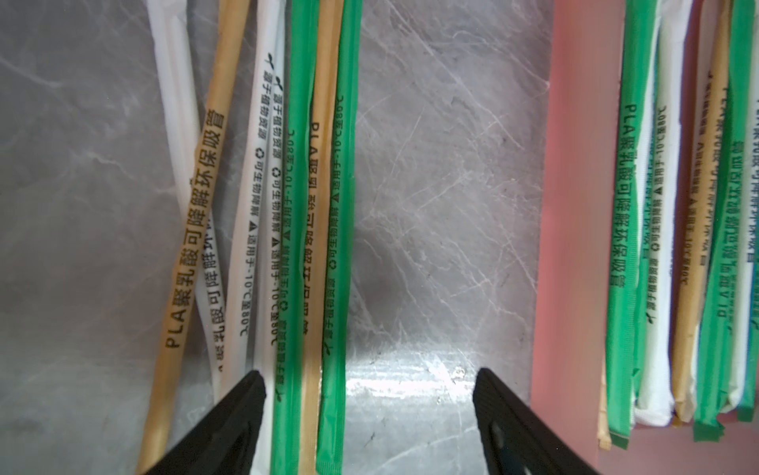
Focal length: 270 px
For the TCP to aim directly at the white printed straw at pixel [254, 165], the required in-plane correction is 5.0 centimeters to the left and 6.1 centimeters up.
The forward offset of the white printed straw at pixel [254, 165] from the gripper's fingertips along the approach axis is 5.1 centimeters.
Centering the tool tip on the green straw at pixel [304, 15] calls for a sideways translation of 3.1 centimeters to the left.
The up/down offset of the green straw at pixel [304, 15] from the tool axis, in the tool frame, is 11.6 centimeters up.
